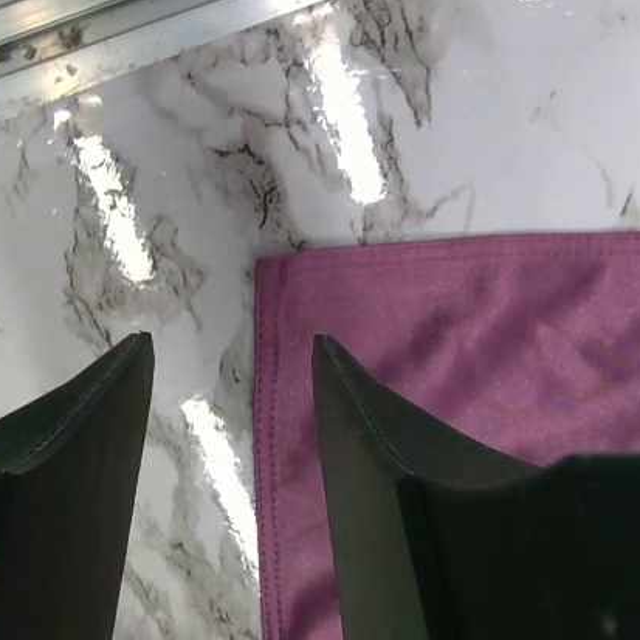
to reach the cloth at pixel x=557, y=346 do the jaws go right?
Yes.
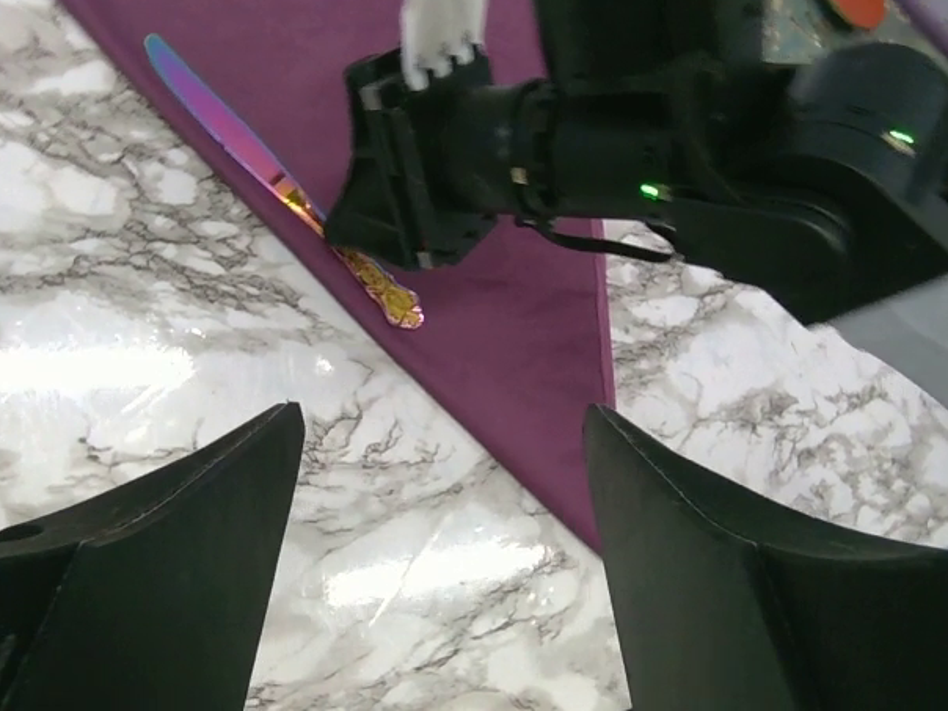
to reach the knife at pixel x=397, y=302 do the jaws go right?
No.
